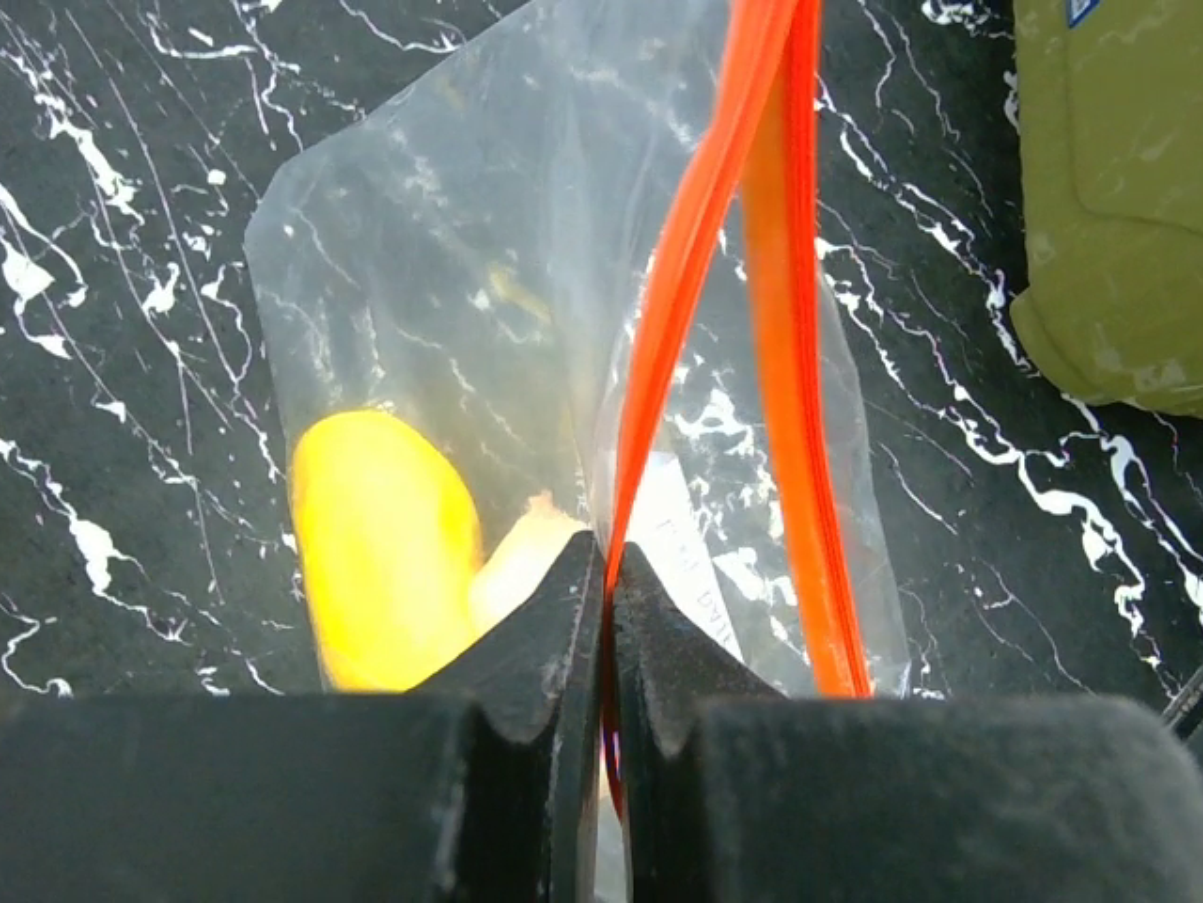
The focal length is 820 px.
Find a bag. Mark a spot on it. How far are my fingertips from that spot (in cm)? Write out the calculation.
Where the fingertips would meet: at (608, 562), depth ≈ 14.9 cm
Bag: at (497, 243), depth ≈ 37.1 cm
Ahead = object depth - fingertip depth = 37.1 - 14.9 = 22.2 cm
Right of the fingertips ≈ -5.4 cm
Down from the fingertips ≈ -11.7 cm
Distance = sqrt(ahead^2 + right^2 + down^2) = sqrt(22.2^2 + (-5.4)^2 + (-11.7)^2) = 25.7 cm
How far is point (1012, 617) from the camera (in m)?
0.37
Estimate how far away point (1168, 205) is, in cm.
29.9
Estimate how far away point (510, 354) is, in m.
0.36
